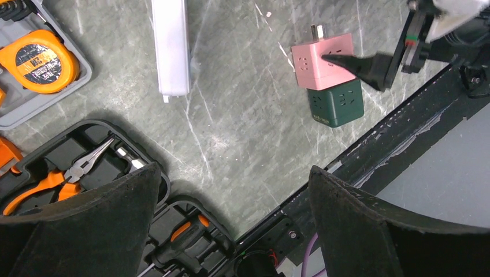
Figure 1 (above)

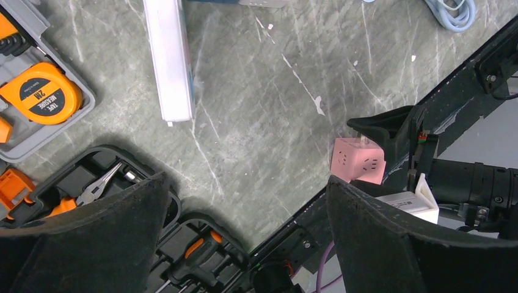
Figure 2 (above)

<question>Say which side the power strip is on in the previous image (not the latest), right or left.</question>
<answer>Left</answer>
